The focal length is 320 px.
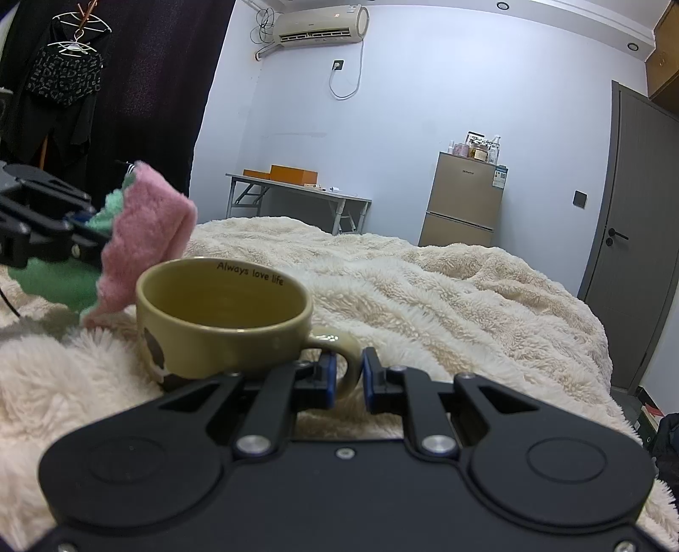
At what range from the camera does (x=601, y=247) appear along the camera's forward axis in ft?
4.939

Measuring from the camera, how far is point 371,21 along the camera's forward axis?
1.939 meters

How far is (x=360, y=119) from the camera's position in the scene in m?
2.135

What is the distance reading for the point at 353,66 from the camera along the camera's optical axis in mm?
2081

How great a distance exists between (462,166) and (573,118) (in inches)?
38.70

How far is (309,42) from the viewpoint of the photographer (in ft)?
7.055

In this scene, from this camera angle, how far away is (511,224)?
1.810 metres

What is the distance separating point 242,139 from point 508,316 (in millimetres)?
2854

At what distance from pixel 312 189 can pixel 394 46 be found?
133.3cm

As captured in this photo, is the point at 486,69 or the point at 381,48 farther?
the point at 381,48

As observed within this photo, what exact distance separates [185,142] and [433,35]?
6.230 feet

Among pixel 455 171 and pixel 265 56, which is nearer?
pixel 455 171

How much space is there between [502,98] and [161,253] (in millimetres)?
2240

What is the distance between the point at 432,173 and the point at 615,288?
1465mm

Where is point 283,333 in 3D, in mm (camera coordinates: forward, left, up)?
(109, 23, -20)

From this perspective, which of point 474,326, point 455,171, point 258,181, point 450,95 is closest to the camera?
point 474,326

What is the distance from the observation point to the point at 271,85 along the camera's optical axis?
2411 millimetres

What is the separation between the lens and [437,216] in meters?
1.639

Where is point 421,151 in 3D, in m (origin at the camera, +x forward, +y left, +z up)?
(1.995, -0.494, 0.861)

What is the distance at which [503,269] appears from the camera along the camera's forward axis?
0.670m

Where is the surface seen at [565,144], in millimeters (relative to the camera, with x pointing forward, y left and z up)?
(1544, -1390, 858)

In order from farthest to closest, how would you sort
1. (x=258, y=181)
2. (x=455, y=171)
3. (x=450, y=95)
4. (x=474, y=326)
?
1. (x=258, y=181)
2. (x=450, y=95)
3. (x=455, y=171)
4. (x=474, y=326)

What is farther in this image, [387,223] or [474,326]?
[387,223]
